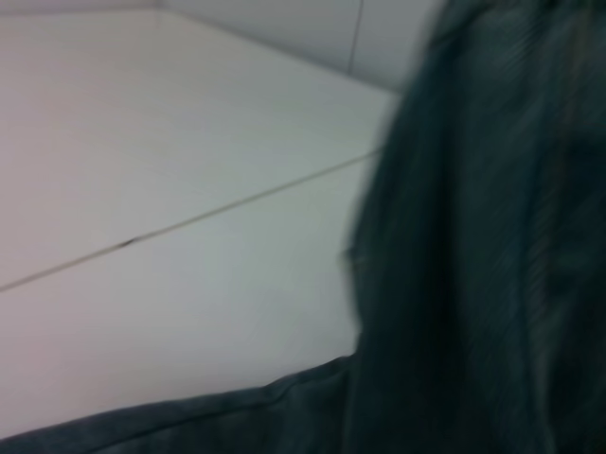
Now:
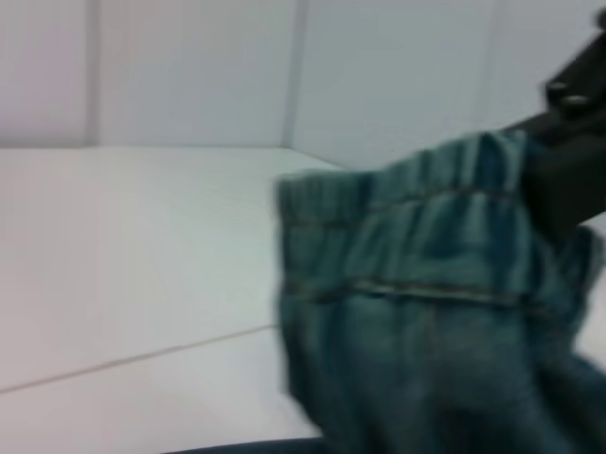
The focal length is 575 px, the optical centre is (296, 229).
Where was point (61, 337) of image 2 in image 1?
out of view
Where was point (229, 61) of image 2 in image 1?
out of view
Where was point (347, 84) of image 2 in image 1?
out of view
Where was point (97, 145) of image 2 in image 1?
out of view
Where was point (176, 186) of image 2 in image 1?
[15, 72]
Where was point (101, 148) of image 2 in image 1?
out of view
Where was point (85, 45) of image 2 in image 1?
out of view
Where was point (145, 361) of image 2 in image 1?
out of view
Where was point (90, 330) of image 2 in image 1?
out of view
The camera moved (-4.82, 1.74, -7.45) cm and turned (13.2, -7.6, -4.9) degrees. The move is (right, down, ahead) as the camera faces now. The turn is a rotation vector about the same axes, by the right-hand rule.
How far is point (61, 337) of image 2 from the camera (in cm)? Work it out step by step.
Match in image 1: out of view, so can't triangulate
Estimated depth ≈ 38.3 cm
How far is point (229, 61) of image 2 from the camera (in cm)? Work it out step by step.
Match in image 1: out of view, so can't triangulate
Estimated depth ≈ 102.4 cm
